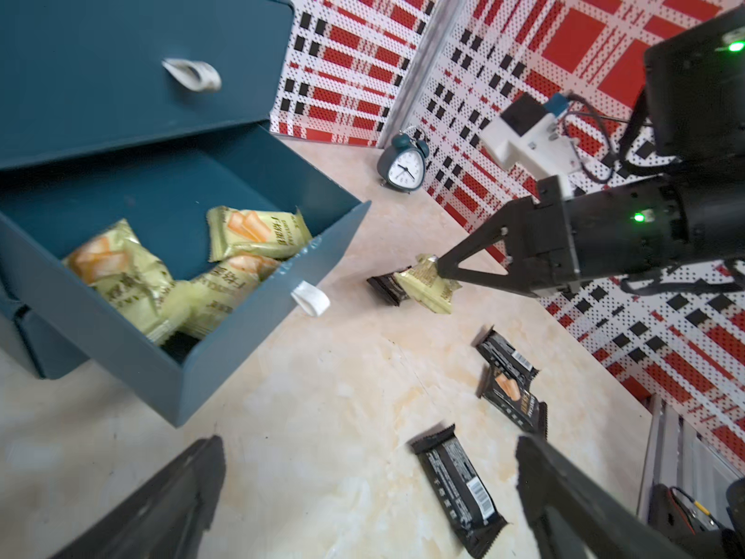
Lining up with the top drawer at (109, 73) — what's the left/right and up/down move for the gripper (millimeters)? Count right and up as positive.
(-116, 101)
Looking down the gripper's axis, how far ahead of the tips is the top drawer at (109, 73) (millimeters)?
103
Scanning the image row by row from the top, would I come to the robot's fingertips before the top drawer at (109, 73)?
no
